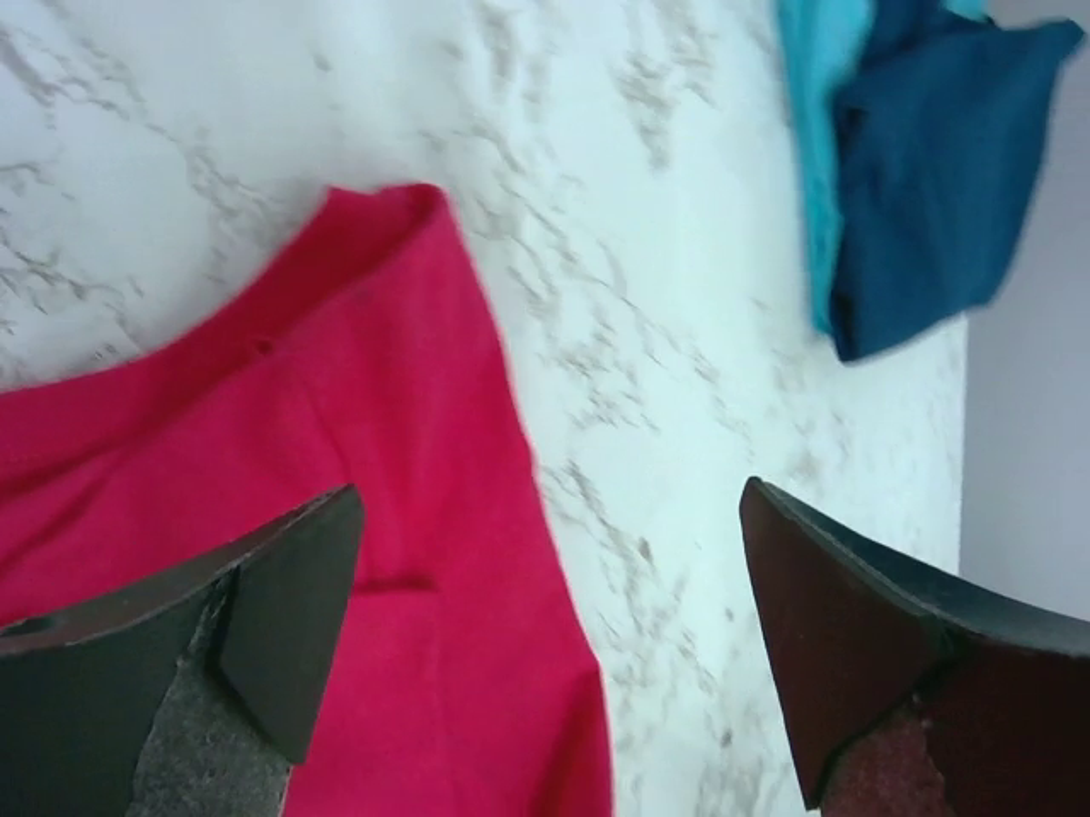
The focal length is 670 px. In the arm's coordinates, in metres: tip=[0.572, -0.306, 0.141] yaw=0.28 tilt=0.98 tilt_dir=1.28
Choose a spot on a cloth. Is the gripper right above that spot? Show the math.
Cloth: pixel (353, 366)
Where the gripper would land: (368, 445)
Error right in the picture ~ -0.006 m
Error up in the picture ~ 0.027 m
Picture right, in the arm's axes = (cos(yaw), sin(yaw)) = (cos(0.28), sin(0.28)) = (0.961, 0.276)
Picture up, in the arm's axes = (-sin(yaw), cos(yaw)) = (-0.276, 0.961)
Move = error right * picture right + error up * picture up = -0.006 * (0.961, 0.276) + 0.027 * (-0.276, 0.961) = (-0.013, 0.024) m
Goal = tip + move = (0.572, -0.306) + (-0.013, 0.024) = (0.559, -0.282) m
Length of the move = sqrt((-0.013)**2 + 0.024**2) = 0.027 m
Lined up (within 0.02 m)? 0.027 >= 0.02, so no
